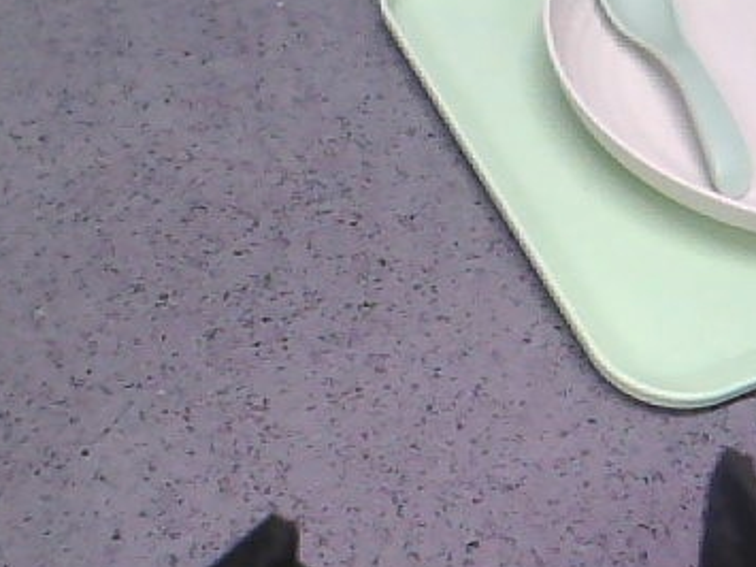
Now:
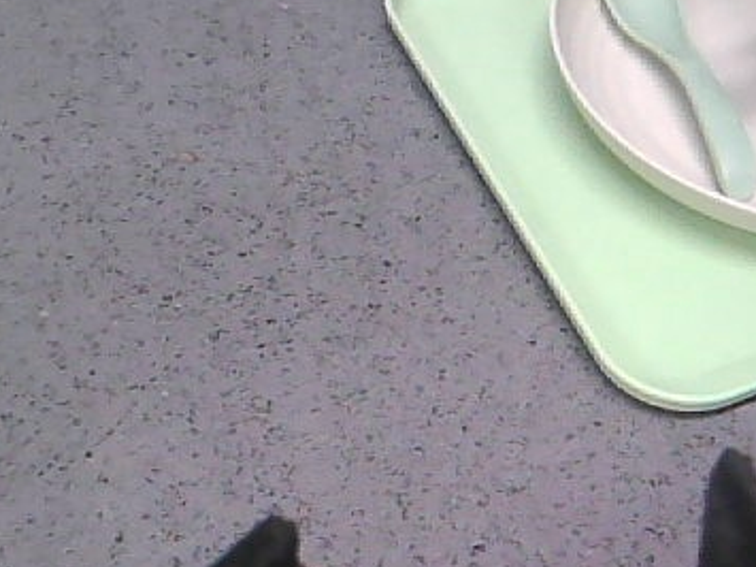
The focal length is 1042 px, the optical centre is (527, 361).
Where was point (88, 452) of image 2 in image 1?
[84, 451]
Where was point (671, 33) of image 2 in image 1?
[665, 30]
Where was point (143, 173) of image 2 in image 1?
[140, 172]
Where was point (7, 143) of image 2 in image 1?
[3, 143]
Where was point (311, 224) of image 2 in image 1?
[307, 223]
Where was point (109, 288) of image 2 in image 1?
[106, 287]
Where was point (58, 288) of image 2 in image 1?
[55, 287]
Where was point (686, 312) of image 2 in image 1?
[680, 309]
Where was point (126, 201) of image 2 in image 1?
[122, 200]
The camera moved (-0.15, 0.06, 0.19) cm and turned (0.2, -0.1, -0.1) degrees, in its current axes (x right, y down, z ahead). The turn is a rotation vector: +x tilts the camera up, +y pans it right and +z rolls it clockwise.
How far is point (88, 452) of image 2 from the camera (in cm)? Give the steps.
Match in image 1: (84, 451)
Lens distortion: small
Corrected for the turn = (84, 451) rotated by (-0.2, 0.1, 0.1) degrees = (86, 454)
Disparity in x = 86 - 88 = -2 px, too small to triangulate
Depth by eye: about 33.4 cm
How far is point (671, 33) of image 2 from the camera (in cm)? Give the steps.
Match in image 1: (665, 30)
Lens distortion: small
Corrected for the turn = (665, 30) rotated by (-0.2, 0.1, 0.1) degrees = (667, 34)
Disparity in x = 667 - 671 = -4 px, too small to triangulate
Depth by eye: about 45.2 cm
